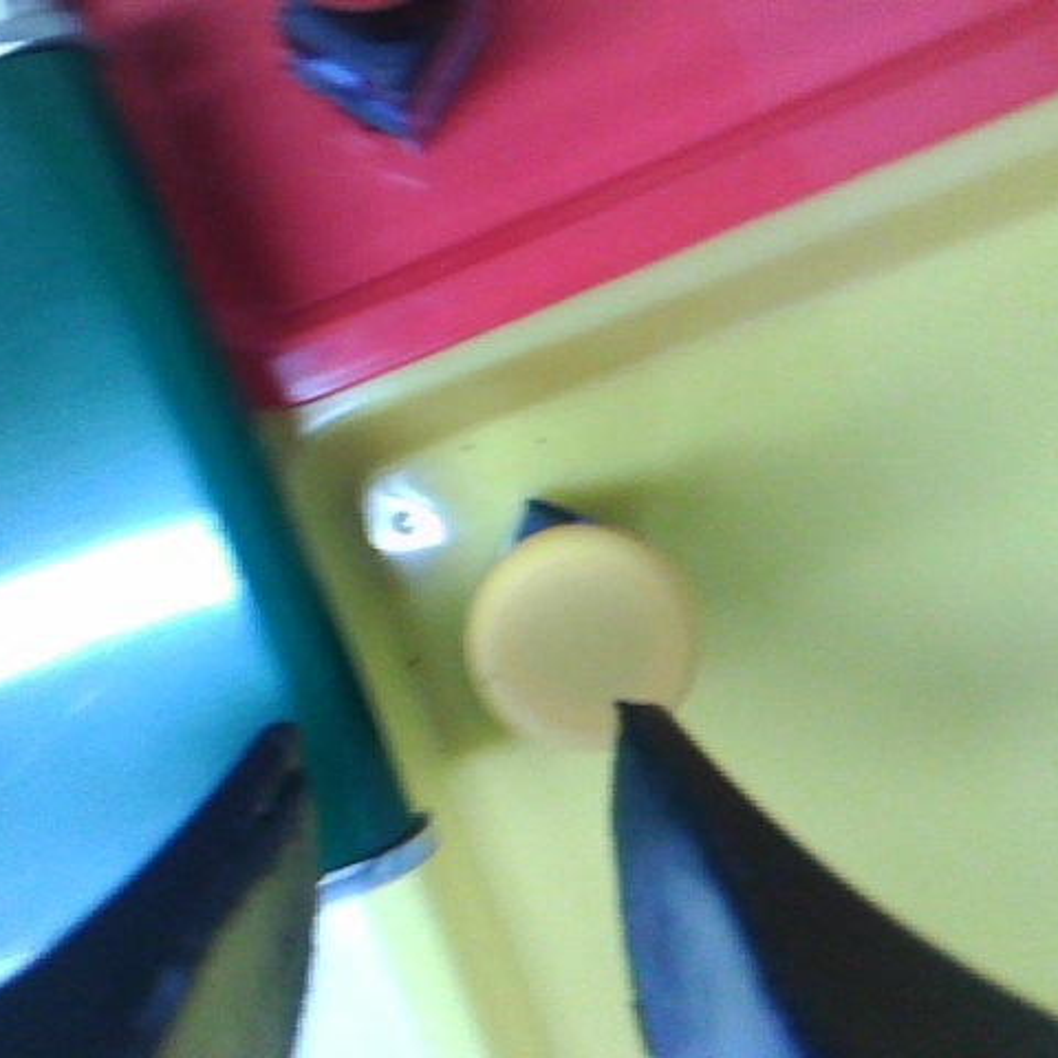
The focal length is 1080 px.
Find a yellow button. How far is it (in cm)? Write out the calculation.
Pixel: (583, 622)
Edges: (473, 607), (697, 663)
Size in pixels = sqrt((697 - 473)^2 + (663 - 607)^2) = 231 px
Actual size ≈ 3.8 cm
Depth = focal length * actual size / size in pixels = 1080 * 3.8 / 231 = 17.8 cm
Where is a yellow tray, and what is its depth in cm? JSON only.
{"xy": [878, 406], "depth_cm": 25.2}
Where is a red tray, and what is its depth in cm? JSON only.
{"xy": [613, 133], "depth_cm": 25.0}
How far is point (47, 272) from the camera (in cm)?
18.3
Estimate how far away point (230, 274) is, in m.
0.25
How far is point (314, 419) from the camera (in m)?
0.22
